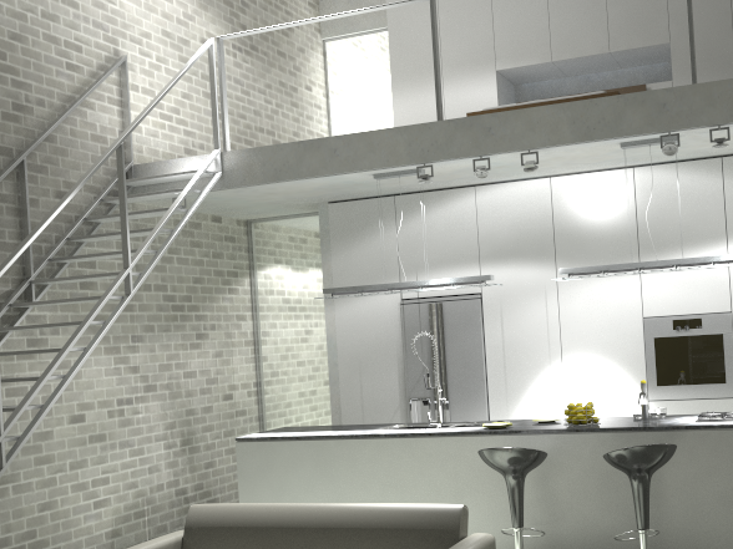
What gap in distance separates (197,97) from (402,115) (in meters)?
2.65

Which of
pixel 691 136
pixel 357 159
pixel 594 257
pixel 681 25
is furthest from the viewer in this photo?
pixel 681 25

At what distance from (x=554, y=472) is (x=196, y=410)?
12.6ft

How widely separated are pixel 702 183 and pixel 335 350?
355cm

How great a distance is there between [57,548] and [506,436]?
3449mm

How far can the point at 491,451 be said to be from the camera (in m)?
7.16

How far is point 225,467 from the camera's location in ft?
34.7

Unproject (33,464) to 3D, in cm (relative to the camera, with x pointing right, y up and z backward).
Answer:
(-244, -140, -796)

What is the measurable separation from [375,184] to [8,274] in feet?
10.5

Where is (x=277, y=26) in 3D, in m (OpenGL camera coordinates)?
(-0.72, 1.99, -8.99)

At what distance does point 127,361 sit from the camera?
9216 mm

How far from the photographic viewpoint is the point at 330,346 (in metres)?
10.4

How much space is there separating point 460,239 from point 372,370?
1456 millimetres

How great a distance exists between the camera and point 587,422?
25.9ft

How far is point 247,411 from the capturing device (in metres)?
11.1

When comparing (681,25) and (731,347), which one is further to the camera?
(681,25)

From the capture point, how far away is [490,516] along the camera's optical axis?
780cm

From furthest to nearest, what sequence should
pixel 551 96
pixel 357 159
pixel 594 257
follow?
pixel 551 96 > pixel 594 257 > pixel 357 159

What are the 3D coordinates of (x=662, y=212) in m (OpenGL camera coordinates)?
(2.45, 0.51, -9.29)

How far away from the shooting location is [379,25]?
44.1 ft

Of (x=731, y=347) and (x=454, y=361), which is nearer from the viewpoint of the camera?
(x=731, y=347)

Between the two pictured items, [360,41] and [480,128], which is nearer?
[480,128]

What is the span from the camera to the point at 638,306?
9339 mm
